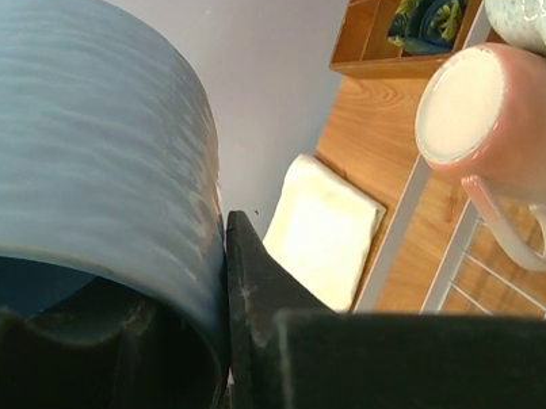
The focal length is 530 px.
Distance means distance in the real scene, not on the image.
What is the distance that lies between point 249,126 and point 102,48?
70.3cm

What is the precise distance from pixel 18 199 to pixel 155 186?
2.6 cm

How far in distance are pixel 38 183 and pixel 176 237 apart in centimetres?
2.7

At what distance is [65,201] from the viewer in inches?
3.27

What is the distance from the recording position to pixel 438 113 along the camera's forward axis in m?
0.326

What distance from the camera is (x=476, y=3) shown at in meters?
0.465

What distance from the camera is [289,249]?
29.60 inches

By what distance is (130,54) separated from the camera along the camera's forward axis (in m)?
0.113

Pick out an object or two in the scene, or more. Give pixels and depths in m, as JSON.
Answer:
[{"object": "pale pink mug", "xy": [518, 125], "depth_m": 0.284}]

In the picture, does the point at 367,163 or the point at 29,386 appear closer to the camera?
the point at 29,386

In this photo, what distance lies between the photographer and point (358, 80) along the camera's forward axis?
723 mm

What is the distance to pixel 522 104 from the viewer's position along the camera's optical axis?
283mm

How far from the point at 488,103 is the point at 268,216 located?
0.589 m

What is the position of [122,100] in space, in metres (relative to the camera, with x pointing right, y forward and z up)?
(-0.031, 0.104, 0.021)

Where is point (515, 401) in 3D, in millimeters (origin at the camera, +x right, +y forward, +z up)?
(14, 33, -11)

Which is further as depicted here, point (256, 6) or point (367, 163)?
point (256, 6)

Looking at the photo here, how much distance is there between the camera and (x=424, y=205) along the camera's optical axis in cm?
53.6

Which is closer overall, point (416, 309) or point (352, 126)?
point (416, 309)
